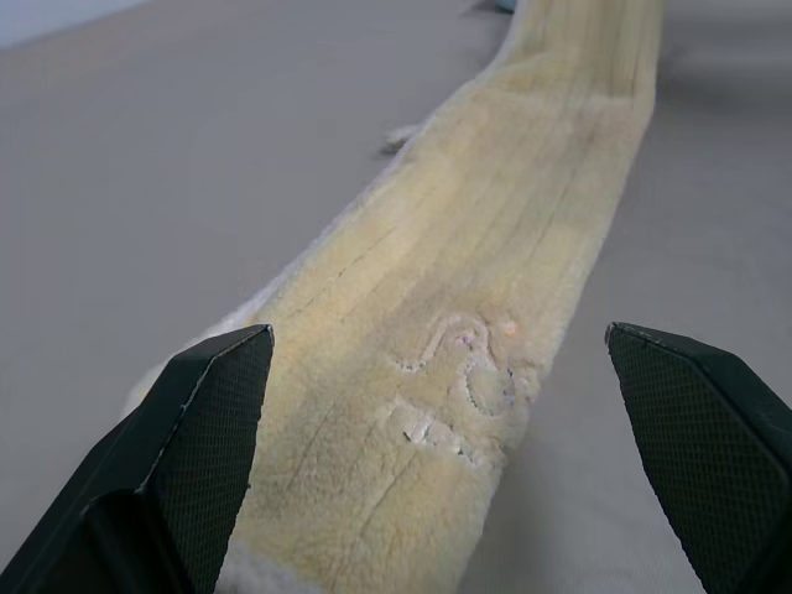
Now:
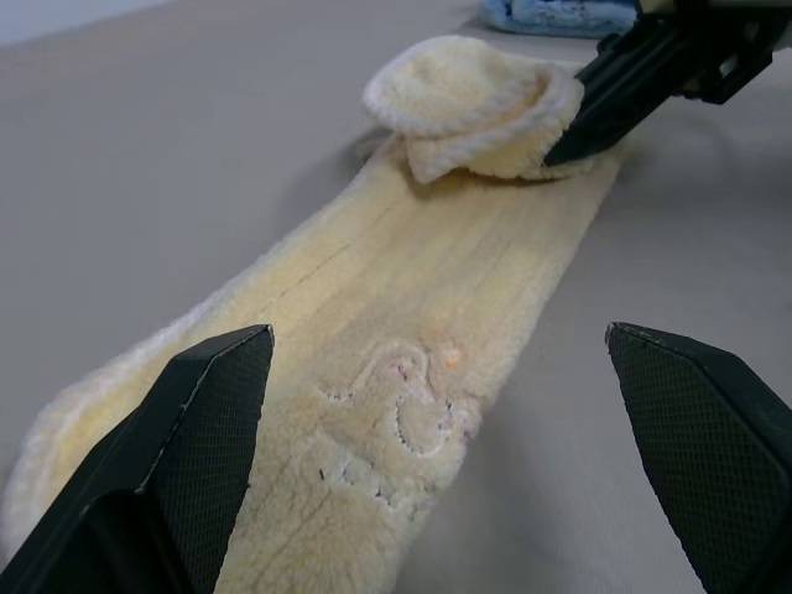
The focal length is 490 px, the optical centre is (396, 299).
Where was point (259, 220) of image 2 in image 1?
[304, 209]
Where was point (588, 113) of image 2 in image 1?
moved
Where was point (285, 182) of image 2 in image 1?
[323, 171]
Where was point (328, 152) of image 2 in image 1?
[360, 141]
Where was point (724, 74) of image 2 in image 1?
moved
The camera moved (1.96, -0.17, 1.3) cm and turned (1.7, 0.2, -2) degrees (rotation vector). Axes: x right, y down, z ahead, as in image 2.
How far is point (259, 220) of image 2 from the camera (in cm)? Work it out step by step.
Same point in image 1: (304, 209)
Lens distortion: small
Without the rotation = (304, 209) rotated by (-1.7, -0.2, 2) degrees = (306, 221)
Disparity in x = 306 − 259 = 47 px
Pixels from centre = 306 − 396 = -90 px
Depth = (focal length × move right − pixels from centre × move ahead) ÷ disparity = (490 × 1.96 − (-90) × 1.3) ÷ 47 = (960.4 − (-117)) ÷ 47 = 1077.4 ÷ 47 = 22.9 cm
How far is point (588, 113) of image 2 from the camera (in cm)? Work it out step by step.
Same point in image 1: it moved, so can't triangulate
Estimated depth ≈ 19.3 cm
